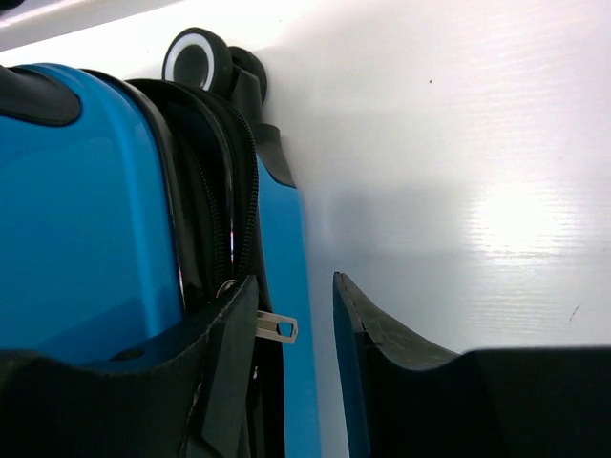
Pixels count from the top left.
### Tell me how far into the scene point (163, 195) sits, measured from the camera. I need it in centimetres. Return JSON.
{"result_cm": 12.8}

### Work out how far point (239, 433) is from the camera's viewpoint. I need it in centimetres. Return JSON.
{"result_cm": 10.6}

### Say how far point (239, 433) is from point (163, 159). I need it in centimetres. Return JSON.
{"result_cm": 9.0}

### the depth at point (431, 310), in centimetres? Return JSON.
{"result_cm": 23.8}

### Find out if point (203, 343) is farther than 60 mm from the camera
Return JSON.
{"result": true}

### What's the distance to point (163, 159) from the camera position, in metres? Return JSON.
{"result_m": 0.129}

